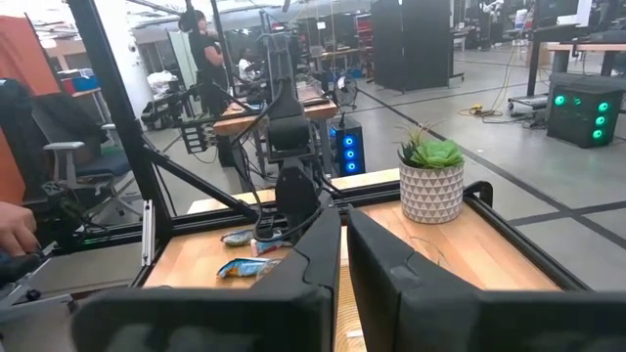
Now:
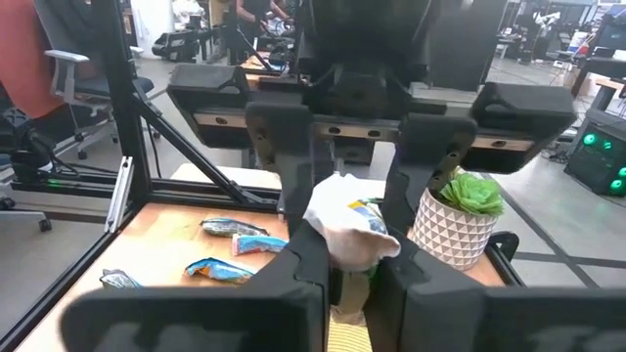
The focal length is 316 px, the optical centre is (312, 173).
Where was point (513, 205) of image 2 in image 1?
[508, 177]
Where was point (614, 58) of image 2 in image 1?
[558, 24]
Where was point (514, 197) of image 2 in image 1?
[508, 169]
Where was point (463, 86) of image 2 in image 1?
[433, 84]
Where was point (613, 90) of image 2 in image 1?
[567, 52]
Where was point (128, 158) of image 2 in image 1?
[148, 202]
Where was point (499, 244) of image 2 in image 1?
[477, 194]
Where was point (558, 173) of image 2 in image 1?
[543, 138]
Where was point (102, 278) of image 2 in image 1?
hidden
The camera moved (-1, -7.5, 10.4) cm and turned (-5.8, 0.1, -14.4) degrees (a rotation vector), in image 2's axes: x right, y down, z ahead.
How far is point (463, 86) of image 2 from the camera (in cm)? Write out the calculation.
Same point in image 1: (433, 84)
Lens distortion: small
Corrected for the turn = (433, 84) rotated by (5.8, -0.1, 14.4) degrees = (459, 83)
Parallax in x = 459 − 463 = -4 px, too small to triangulate
Depth by eye ≈ 530.4 cm
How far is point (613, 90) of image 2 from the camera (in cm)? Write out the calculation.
Same point in image 1: (567, 52)
Lens distortion: small
Corrected for the turn = (567, 52) rotated by (5.8, -0.1, 14.4) degrees = (602, 85)
Parallax in x = 602 − 613 = -11 px
Pixels from centre = 602 − 312 = 290 px
Depth = (focal length × move right − pixels from centre × move ahead) / parallax = (316 × (-1) − 290 × 10.4) / (-11) = (-316 − 3016) / (-11) = -3332 / (-11) = 302.9 cm
